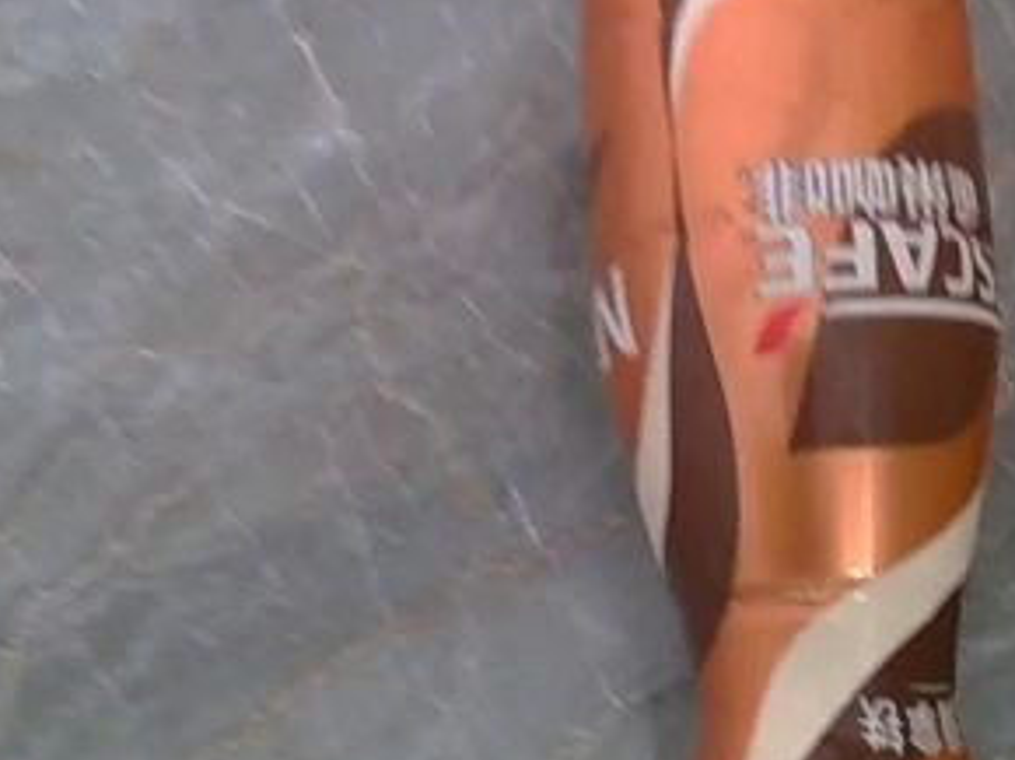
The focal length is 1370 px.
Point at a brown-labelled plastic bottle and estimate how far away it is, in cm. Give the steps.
Location: (796, 355)
Endpoints: (630, 458), (995, 417)
Apparent span = √((995 − 630)² + (458 − 417)²) = 367 px
Real span ≈ 4.9 cm
Depth = focal length × real span / apparent span = 1370 × 4.9 / 367 = 18.3 cm
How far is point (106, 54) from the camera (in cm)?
23.7
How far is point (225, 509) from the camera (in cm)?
20.9
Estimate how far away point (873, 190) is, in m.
0.176
